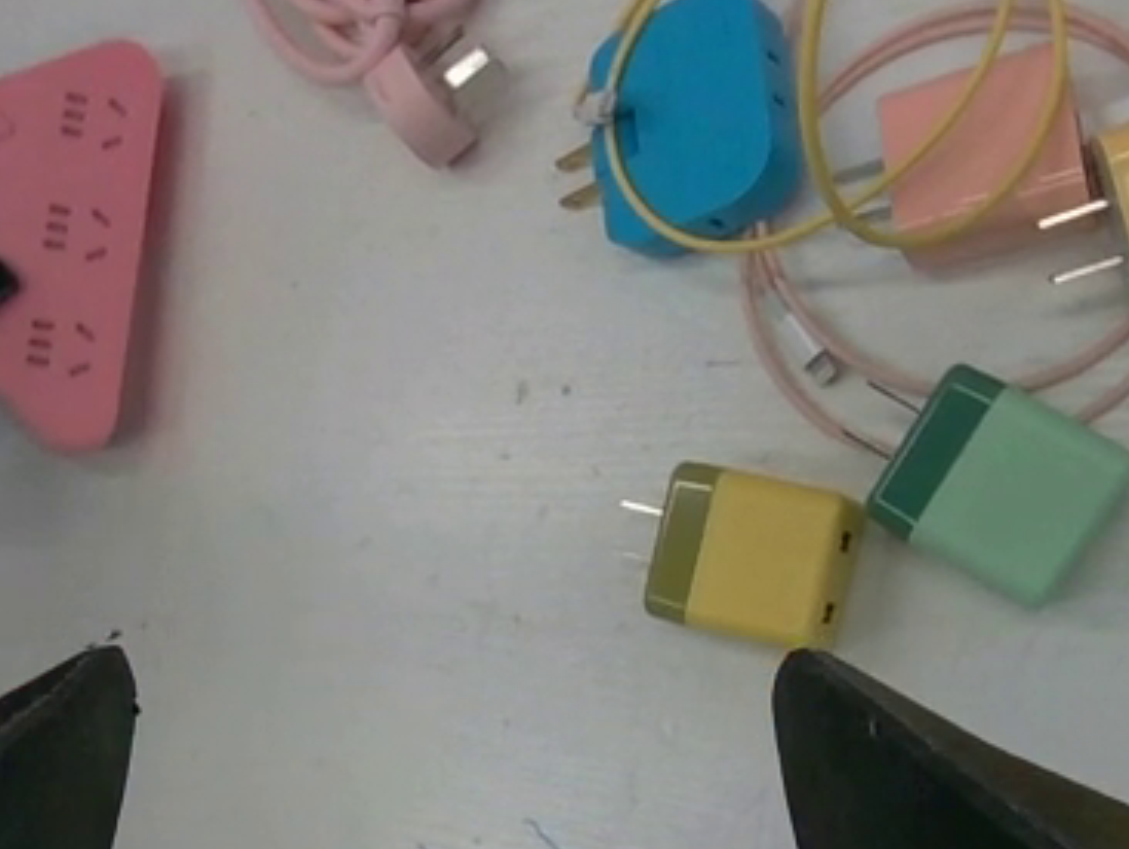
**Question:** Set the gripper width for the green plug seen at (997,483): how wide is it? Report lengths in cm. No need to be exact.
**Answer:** 4 cm

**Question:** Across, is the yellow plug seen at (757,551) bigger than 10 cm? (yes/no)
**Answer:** No

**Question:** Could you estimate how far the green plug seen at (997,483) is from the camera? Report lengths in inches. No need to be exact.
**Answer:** 10 in

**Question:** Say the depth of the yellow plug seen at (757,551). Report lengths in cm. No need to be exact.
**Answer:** 29 cm

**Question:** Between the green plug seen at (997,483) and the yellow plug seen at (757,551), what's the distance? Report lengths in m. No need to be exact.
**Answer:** 0.06 m

